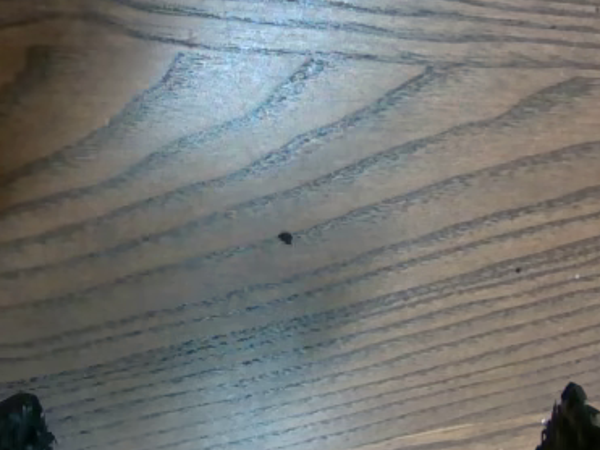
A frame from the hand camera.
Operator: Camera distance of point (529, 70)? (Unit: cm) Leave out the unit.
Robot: 14.9
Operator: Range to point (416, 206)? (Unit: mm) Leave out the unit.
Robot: 151
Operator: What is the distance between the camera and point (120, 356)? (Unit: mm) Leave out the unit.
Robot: 138
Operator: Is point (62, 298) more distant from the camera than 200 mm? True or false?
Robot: False
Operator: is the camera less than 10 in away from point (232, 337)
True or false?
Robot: True
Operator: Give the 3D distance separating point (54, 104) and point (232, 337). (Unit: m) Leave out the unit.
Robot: 0.074
